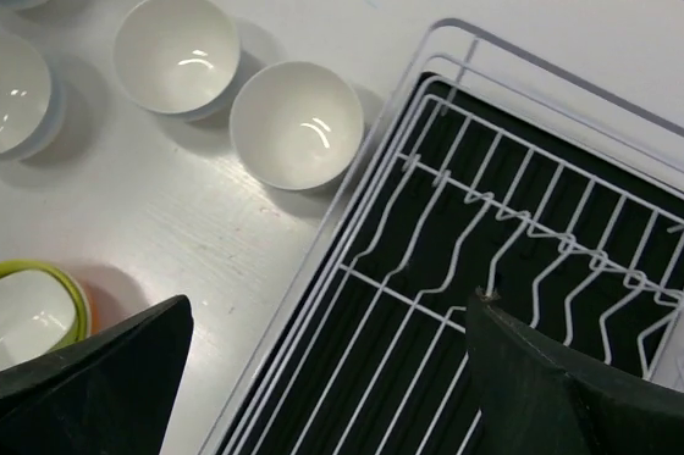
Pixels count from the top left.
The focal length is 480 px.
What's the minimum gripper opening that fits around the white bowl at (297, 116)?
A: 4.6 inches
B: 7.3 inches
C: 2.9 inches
A
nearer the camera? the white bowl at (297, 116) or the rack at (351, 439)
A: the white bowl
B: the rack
B
